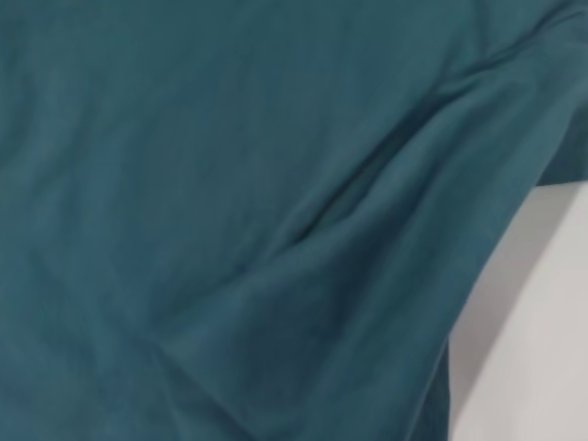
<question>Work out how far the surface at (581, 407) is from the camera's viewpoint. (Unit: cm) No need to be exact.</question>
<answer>21 centimeters</answer>
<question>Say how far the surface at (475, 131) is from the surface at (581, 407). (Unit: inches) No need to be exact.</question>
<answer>4 inches</answer>
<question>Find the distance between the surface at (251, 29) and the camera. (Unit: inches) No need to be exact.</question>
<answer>9 inches</answer>
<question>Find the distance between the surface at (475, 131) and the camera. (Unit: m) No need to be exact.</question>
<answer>0.22 meters</answer>
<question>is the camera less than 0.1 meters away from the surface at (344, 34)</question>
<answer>no</answer>
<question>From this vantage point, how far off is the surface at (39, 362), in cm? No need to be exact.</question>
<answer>19 centimeters</answer>
